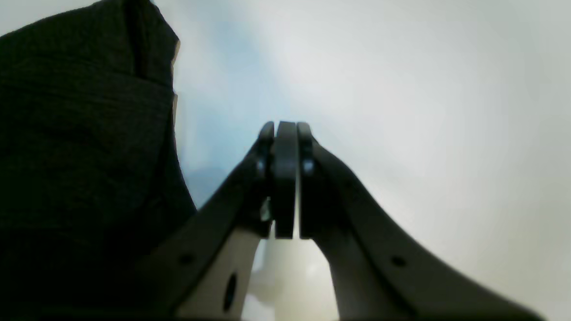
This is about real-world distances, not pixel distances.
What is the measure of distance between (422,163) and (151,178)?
198mm

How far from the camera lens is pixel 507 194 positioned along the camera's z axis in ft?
0.622

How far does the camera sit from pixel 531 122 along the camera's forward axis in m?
0.187

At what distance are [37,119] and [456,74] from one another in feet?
0.995

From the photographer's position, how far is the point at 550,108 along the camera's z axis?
185 mm

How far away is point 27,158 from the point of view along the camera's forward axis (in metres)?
0.198

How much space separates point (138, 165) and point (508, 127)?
26.8cm

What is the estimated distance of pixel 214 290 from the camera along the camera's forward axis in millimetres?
60

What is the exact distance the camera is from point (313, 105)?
0.193 meters

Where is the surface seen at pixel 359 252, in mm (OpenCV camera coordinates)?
(17, 21, 61)

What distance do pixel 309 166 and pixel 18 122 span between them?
0.759ft

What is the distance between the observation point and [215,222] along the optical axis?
6.8 cm

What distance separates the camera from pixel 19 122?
19.7cm

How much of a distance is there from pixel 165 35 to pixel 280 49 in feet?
0.269

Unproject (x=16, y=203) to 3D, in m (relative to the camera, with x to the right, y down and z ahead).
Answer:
(-0.198, 0.032, 0.198)

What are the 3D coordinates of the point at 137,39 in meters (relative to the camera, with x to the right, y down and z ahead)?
(-0.104, -0.085, 0.191)

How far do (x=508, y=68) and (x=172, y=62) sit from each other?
239 millimetres

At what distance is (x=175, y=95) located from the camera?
0.196 meters
